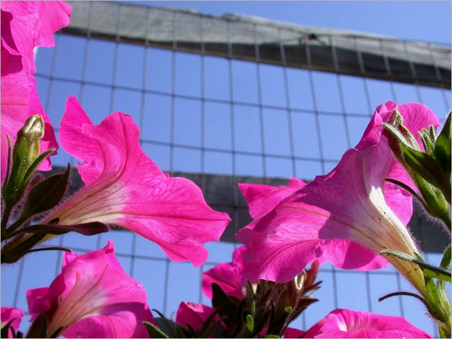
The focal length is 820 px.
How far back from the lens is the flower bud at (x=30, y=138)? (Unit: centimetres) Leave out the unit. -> 22.9
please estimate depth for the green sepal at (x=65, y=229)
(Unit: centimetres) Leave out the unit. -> 22.2
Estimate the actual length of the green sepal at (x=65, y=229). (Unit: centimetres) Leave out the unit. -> 2.6
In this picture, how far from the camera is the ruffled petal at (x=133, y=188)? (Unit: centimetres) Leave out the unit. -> 25.6
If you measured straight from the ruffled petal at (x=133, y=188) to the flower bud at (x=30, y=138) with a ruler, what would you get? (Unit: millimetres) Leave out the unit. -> 40
